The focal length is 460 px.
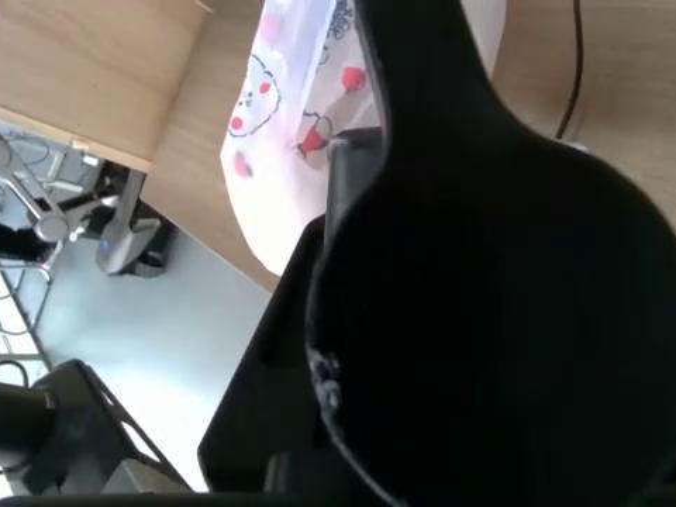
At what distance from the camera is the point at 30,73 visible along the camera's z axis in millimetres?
656

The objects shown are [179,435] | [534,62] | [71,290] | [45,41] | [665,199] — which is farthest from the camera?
[71,290]

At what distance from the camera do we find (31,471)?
518 millimetres

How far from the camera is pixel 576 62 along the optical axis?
14.08 inches

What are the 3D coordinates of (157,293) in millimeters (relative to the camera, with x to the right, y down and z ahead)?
(-839, 184, 2198)

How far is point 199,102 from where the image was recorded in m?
0.726

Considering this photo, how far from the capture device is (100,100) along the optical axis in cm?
71.9

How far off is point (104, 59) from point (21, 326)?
2.825 metres

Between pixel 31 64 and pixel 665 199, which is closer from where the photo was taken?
pixel 665 199

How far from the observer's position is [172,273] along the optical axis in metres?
2.153

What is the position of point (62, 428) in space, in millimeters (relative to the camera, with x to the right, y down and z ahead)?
(-305, 195, 528)

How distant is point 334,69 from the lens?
0.499 m

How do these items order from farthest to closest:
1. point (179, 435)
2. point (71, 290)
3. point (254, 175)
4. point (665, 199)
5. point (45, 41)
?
1. point (71, 290)
2. point (179, 435)
3. point (45, 41)
4. point (254, 175)
5. point (665, 199)

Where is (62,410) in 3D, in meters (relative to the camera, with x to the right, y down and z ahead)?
(-0.312, 0.179, 0.541)

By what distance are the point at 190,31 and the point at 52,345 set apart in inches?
102.85

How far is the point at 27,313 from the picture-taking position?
302.9 centimetres

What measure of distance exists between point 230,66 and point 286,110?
11.80 inches

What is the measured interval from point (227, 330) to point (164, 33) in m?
1.279

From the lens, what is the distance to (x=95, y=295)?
2.583m

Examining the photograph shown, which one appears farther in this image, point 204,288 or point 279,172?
point 204,288

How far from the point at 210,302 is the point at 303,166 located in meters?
1.538

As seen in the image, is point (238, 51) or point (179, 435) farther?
point (179, 435)

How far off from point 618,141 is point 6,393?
2.121ft
